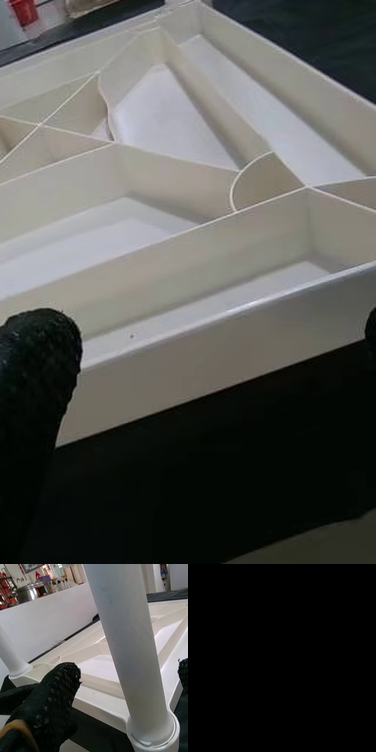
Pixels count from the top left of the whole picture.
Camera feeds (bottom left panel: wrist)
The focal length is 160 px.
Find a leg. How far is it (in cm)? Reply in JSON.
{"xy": [125, 642], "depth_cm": 10.1}
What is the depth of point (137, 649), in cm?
10.2
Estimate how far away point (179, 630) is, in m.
0.34
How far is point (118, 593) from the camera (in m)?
0.09
